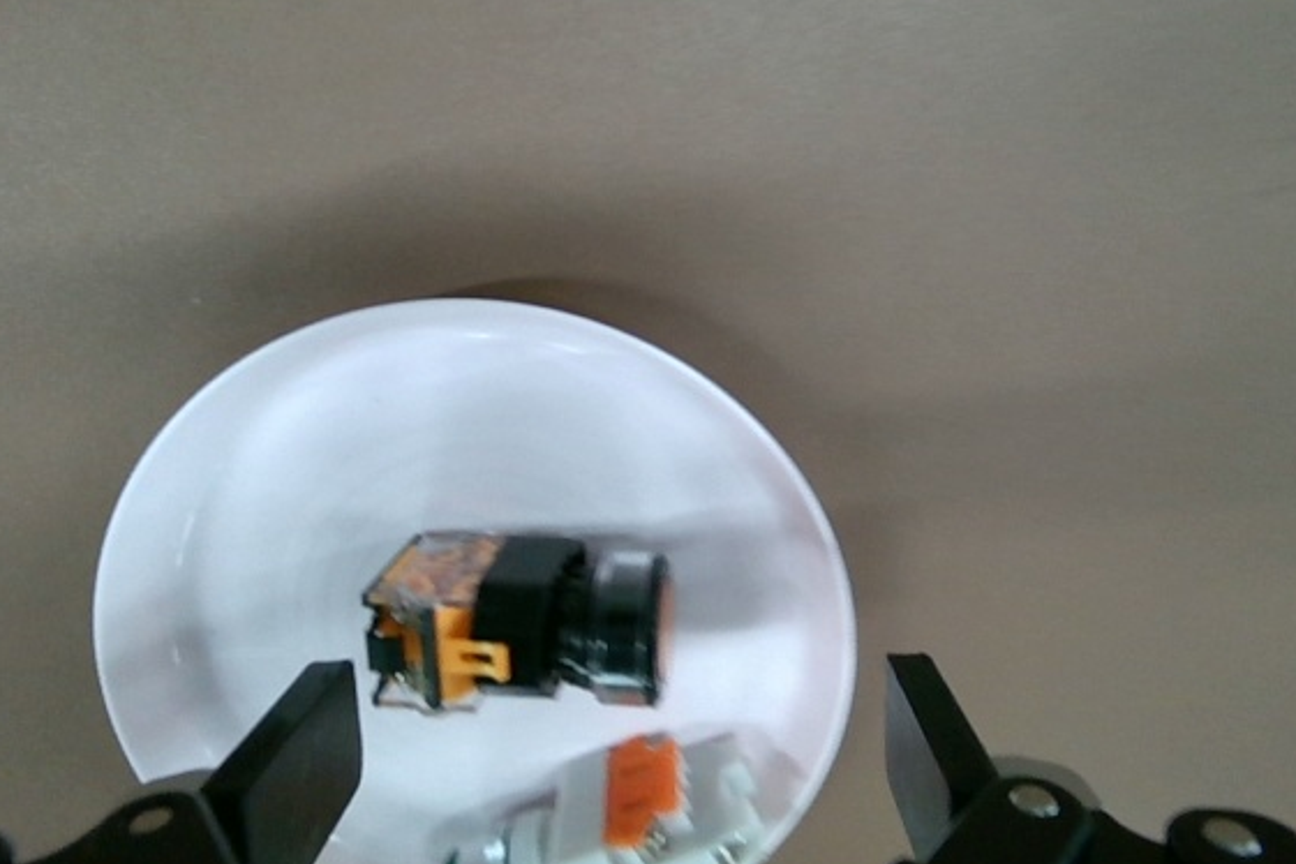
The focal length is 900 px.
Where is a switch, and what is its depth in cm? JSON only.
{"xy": [516, 615], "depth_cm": 19.6}
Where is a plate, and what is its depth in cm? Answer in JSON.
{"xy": [236, 504], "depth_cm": 22.3}
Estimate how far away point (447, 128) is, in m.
0.205
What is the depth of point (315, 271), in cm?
21.3
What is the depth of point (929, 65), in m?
0.203
